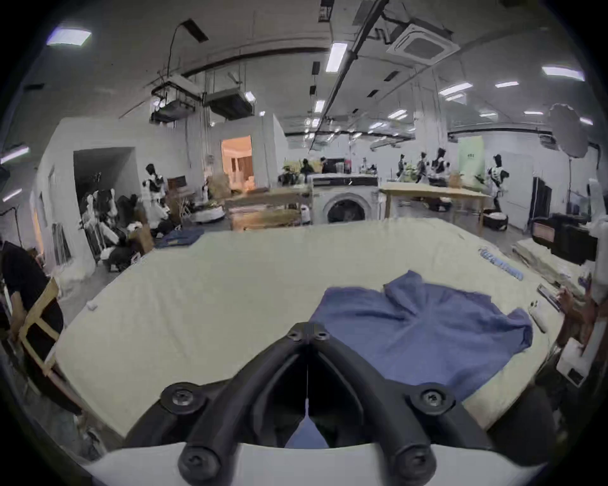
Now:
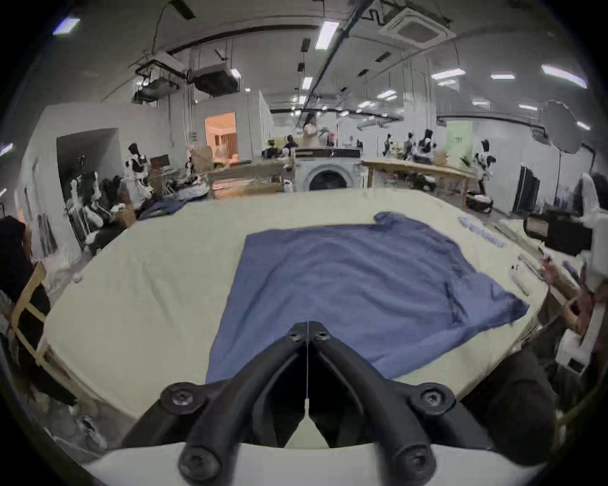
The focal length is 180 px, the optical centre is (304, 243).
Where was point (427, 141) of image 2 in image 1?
[441, 161]
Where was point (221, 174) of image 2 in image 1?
[238, 201]
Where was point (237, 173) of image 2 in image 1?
[254, 200]
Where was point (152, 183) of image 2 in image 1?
[169, 204]
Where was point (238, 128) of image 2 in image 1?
[254, 151]
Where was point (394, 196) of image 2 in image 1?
[414, 227]
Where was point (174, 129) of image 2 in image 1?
[191, 150]
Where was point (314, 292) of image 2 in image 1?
hidden
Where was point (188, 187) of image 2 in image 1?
[205, 210]
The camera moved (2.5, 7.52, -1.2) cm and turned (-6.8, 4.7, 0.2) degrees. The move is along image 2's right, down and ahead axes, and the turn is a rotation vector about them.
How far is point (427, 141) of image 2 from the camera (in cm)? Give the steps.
Same point in image 1: (441, 161)
Lens distortion: too large to triangulate
Depth ≈ 311.8 cm
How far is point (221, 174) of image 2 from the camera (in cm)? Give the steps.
Same point in image 1: (238, 201)
Lens distortion: too large to triangulate
Depth ≈ 145.5 cm
